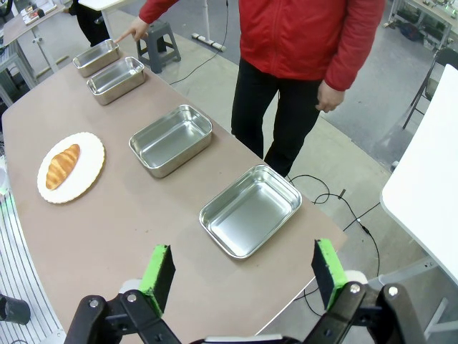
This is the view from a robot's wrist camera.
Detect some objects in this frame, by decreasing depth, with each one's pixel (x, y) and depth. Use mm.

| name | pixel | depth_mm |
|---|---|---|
| gray plastic stool | [150, 56] | 2144 |
| rectangular metal tray | [99, 56] | 815 |
| rectangular metal tray | [126, 74] | 808 |
| rectangular metal tray | [169, 142] | 639 |
| white plate | [89, 164] | 608 |
| croissant bread | [63, 163] | 578 |
| white table | [420, 194] | 553 |
| rectangular metal tray | [244, 216] | 536 |
| white table | [100, 241] | 512 |

